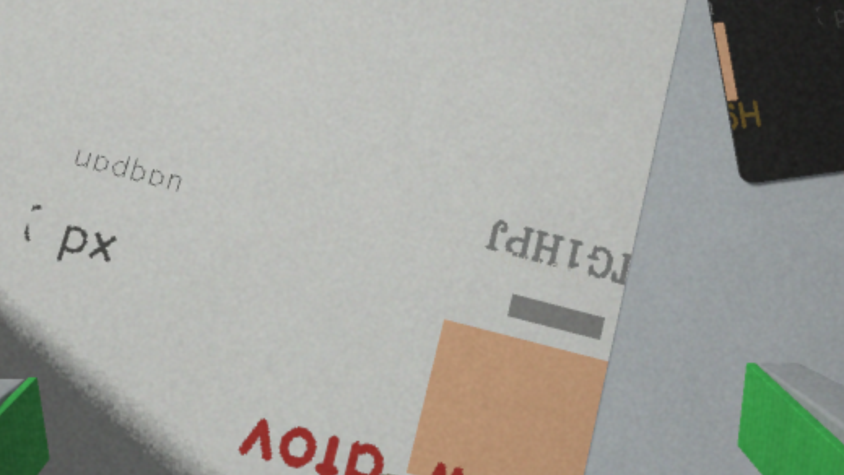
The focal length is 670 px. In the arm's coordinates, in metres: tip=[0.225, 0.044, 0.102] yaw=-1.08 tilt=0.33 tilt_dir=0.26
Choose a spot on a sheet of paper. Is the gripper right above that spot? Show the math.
Sheet of paper: pixel (249, 171)
Where the gripper would land: (372, 352)
Gap right in the picture: about -0.028 m
Gap up in the picture: about 0.042 m
Picture right, in the arm's axes = (cos(yaw), sin(yaw)) = (cos(-1.08), sin(-1.08)) = (0.471, -0.882)
Picture up, in the arm's axes = (-sin(yaw), cos(yaw)) = (0.882, 0.471)
Move = gap right * picture right + gap up * picture up = -0.028 * (0.471, -0.882) + 0.042 * (0.882, 0.471) = (0.024, 0.044) m
New position = tip + move = (0.225, 0.044) + (0.024, 0.044) = (0.249, 0.088) m
Distance to move = sqrt(0.024^2 + 0.044^2) = 0.050 m
Lined up (within 0.02 m)? 0.050 >= 0.02, so no
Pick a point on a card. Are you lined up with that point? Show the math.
Card: pixel (813, 64)
Where the gripper would land: (372, 352)
Gap right in the picture: about 0.112 m
Gap up in the picture: about 0.068 m
Picture right, in the arm's axes = (cos(yaw), sin(yaw)) = (cos(-1.08), sin(-1.08)) = (0.471, -0.882)
Picture up, in the arm's axes = (-sin(yaw), cos(yaw)) = (0.882, 0.471)
Move = gap right * picture right + gap up * picture up = 0.112 * (0.471, -0.882) + 0.068 * (0.882, 0.471) = (0.113, -0.067) m
New position = tip + move = (0.225, 0.044) + (0.113, -0.067) = (0.338, -0.023) m
Distance to move = sqrt(0.113^2 + (-0.067)^2) = 0.131 m
Lined up (within 0.02 m)? 0.131 >= 0.02, so no
